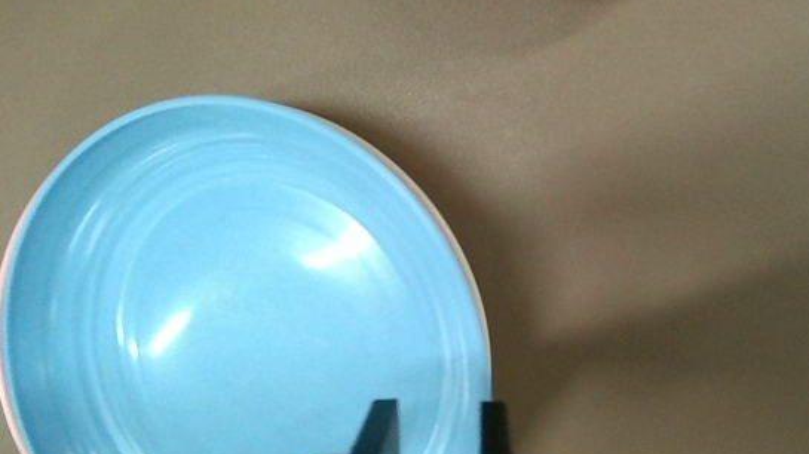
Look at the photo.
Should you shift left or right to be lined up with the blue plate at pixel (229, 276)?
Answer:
left
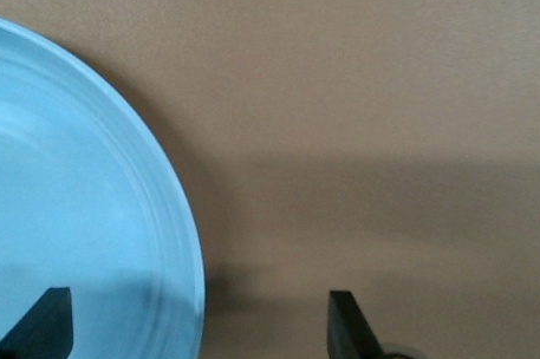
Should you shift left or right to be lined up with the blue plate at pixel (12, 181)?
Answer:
left
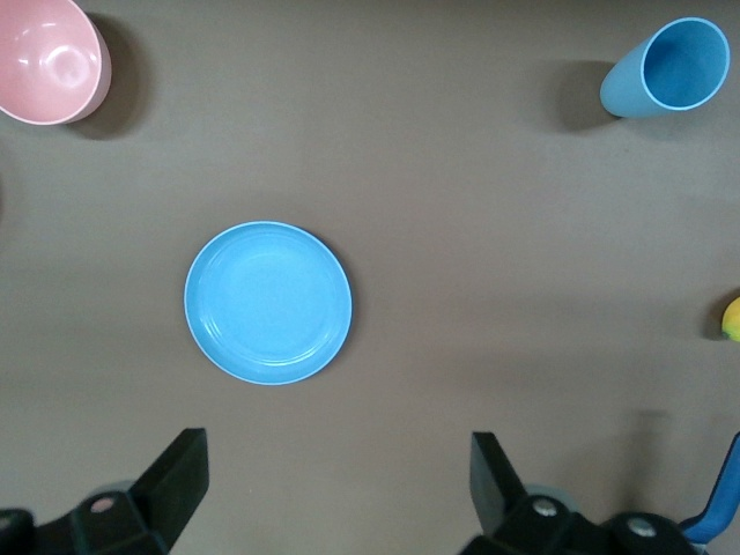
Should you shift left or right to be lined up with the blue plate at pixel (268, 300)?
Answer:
left
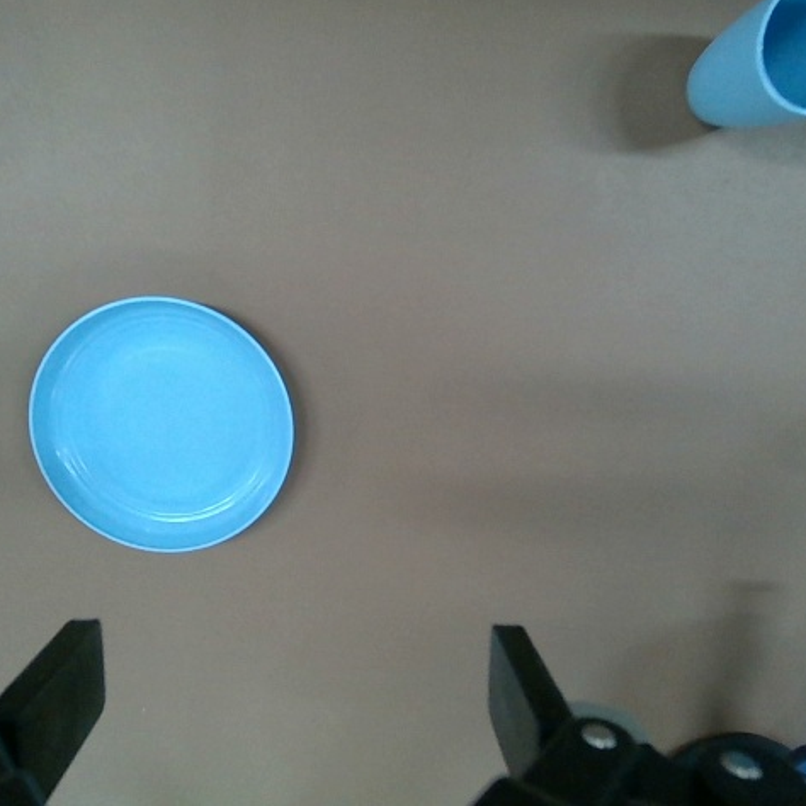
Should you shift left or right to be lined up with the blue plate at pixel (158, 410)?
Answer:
left
